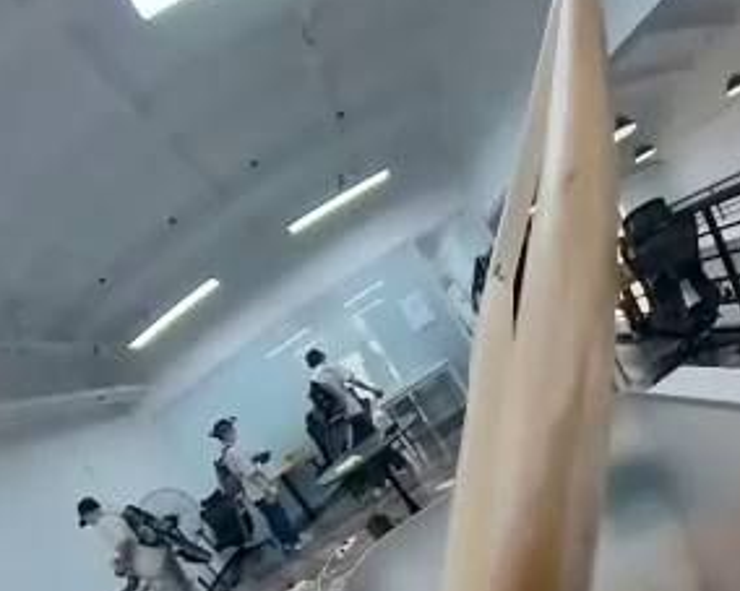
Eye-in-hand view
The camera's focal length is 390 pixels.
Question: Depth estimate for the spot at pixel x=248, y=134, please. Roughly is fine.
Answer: about 181 inches

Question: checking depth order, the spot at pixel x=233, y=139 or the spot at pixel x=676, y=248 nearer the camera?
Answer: the spot at pixel x=676, y=248

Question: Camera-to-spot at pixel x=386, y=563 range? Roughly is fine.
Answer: about 9 inches

